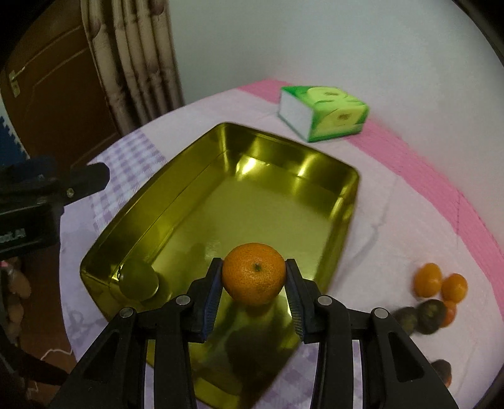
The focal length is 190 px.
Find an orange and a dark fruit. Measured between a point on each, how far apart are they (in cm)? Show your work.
Orange: pixel (252, 267), depth ≈ 10.0 cm
Dark fruit: pixel (401, 316), depth ≈ 11.6 cm
Difference in the image plane ≈ 14.6 cm
Depth difference = 11.6 − 10.0 = 1.6 cm
Straight-line distance = √(difference in the image plane² + depth difference²) = √(14.6² + 1.6²) = 14.7 cm
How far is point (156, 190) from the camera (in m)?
0.18
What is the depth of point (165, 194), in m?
0.19
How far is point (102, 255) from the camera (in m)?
0.14
